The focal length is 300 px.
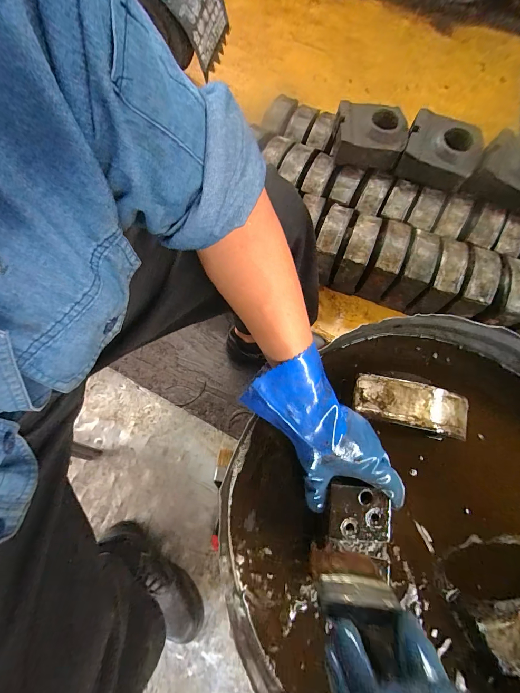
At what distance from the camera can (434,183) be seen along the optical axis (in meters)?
0.812

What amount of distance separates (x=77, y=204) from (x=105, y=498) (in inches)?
29.92

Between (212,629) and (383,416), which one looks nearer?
(383,416)

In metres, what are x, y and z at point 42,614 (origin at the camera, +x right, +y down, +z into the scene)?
(-0.216, 0.265, 0.299)

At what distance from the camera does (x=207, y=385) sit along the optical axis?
81.9 cm

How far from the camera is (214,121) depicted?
0.731 feet

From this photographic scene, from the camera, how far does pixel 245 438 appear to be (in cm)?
47.4

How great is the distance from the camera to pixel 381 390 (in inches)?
16.32

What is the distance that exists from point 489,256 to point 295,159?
0.570 meters

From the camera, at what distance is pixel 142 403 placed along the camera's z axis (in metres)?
0.798

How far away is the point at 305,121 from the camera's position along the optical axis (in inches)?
36.83

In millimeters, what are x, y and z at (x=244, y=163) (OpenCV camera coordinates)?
(-12, -145, 240)

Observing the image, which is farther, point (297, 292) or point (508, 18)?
point (508, 18)

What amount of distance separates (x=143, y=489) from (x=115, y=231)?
69.2 cm

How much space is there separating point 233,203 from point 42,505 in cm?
42.3

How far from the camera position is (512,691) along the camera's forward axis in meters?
0.360

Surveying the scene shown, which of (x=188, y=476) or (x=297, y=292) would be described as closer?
(x=297, y=292)

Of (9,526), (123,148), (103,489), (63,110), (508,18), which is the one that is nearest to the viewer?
(63,110)

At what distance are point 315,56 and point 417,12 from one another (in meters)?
0.444

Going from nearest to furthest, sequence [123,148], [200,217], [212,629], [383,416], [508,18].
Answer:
[123,148]
[200,217]
[383,416]
[212,629]
[508,18]

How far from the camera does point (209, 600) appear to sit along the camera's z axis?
659mm

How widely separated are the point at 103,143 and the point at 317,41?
5.452ft

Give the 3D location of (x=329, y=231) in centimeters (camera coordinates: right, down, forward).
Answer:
(18.2, -30.3, 79.3)
